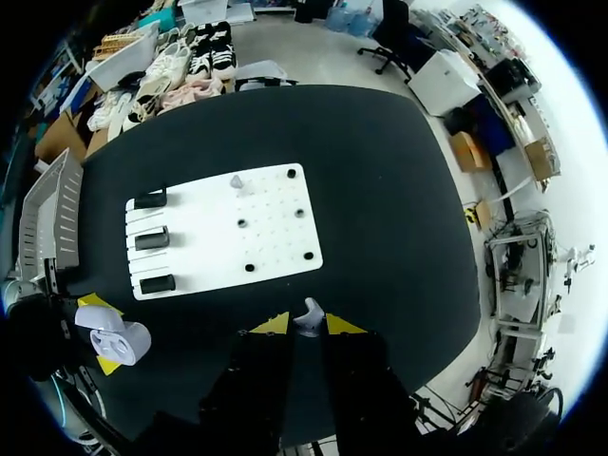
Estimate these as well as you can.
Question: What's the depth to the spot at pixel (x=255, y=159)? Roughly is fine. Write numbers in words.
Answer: twenty-eight centimetres

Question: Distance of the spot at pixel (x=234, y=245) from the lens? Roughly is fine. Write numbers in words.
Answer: twenty-six centimetres

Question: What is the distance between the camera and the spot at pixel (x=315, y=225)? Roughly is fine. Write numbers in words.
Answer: twenty-nine centimetres

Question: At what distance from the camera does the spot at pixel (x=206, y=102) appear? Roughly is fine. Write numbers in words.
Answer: twenty-eight centimetres

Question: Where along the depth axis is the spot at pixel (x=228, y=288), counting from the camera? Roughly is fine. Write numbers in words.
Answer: twenty-six centimetres

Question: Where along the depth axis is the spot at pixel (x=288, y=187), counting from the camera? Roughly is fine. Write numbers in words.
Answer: twenty-eight centimetres

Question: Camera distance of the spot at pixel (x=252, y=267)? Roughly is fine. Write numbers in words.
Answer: twenty-five centimetres

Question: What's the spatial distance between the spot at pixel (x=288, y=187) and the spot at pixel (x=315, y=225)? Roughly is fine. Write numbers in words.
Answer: seven centimetres

